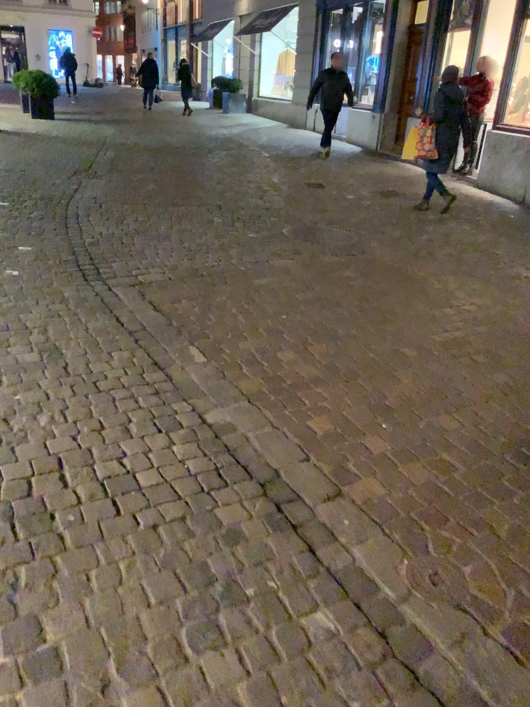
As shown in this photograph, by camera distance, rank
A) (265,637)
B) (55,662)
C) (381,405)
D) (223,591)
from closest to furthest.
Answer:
(55,662)
(265,637)
(223,591)
(381,405)

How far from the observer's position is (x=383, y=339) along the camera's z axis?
10.9ft

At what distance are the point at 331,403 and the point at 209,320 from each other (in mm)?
1068

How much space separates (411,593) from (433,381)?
1.38m

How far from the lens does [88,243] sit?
4613mm

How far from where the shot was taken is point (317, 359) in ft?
9.90

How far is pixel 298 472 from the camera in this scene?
2.18 m

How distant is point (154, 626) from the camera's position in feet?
4.95

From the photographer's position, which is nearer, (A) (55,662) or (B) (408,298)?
(A) (55,662)

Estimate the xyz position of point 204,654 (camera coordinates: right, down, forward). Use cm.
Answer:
(-15, 76, 145)

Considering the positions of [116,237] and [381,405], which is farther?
[116,237]

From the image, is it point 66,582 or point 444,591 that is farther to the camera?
point 444,591

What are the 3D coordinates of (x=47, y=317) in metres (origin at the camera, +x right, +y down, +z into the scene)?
(-1.21, -0.16, 3.26)

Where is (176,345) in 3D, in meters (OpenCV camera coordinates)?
(-0.46, 0.00, 3.07)

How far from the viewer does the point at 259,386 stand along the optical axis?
107 inches

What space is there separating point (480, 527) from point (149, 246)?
136 inches

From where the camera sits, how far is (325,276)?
427cm

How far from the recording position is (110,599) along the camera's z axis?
1571 mm

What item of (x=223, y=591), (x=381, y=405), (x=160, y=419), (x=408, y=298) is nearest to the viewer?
(x=223, y=591)

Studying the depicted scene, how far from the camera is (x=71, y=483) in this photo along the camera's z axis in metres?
2.00

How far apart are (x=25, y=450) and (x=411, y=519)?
1.39 meters

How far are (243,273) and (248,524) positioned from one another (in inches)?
100

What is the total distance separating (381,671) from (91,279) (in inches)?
122
